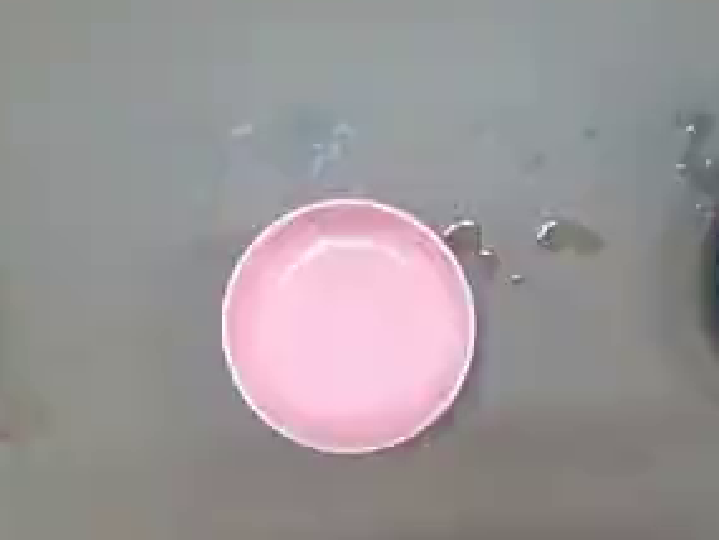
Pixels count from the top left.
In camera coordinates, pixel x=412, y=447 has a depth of 57cm.
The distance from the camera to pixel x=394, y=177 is 57cm.
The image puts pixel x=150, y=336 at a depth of 57cm.
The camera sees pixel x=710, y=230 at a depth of 56cm.
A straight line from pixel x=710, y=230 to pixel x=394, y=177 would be 18cm long.
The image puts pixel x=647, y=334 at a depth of 56cm.
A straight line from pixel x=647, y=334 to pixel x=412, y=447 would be 15cm long.
